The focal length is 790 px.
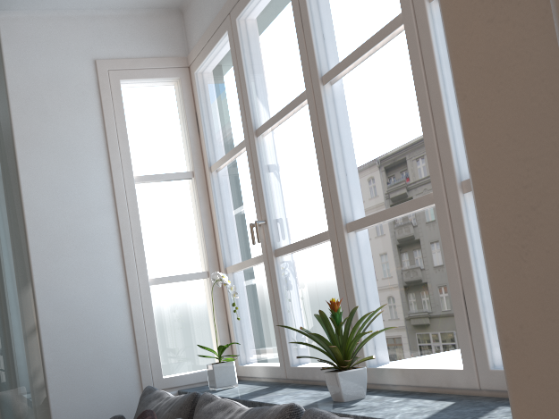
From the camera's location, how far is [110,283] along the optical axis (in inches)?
152

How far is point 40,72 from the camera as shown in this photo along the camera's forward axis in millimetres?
3936

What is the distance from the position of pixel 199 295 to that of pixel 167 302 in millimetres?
1361

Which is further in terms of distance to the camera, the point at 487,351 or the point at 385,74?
the point at 385,74

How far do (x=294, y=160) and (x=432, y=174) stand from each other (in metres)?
25.0

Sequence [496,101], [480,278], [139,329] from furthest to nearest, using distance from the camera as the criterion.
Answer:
[480,278]
[139,329]
[496,101]

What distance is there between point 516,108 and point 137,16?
3.91m

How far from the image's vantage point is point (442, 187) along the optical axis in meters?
2.21

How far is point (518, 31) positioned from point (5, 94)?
3708 millimetres

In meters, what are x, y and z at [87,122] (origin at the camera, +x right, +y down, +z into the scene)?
(-0.97, -0.44, 3.98)

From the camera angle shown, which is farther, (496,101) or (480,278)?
(480,278)

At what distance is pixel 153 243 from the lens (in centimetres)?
3126

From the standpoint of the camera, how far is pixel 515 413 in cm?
51

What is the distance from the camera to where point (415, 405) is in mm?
2146

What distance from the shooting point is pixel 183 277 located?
158 inches

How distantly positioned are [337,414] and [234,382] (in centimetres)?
143

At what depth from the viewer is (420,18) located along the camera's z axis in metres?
2.24

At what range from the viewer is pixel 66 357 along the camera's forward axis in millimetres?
3726

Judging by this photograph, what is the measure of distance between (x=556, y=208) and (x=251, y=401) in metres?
2.54

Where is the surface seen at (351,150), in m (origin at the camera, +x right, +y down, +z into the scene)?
(3.10, -2.52, 34.46)

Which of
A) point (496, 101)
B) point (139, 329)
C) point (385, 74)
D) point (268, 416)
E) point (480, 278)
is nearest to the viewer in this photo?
point (496, 101)

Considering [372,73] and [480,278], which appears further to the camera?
[372,73]

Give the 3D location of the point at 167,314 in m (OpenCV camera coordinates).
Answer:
(-4.43, 4.18, 30.95)
